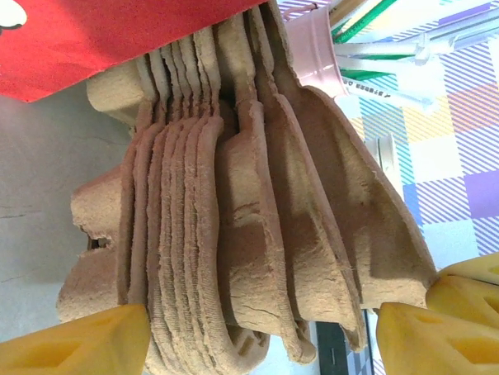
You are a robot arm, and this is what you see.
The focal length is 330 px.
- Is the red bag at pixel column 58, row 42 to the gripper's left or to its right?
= left
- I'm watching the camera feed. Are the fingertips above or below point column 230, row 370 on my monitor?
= Above
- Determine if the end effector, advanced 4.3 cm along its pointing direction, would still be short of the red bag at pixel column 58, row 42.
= Yes
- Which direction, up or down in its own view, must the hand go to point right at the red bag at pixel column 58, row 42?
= up
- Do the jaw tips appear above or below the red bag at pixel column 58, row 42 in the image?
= Below
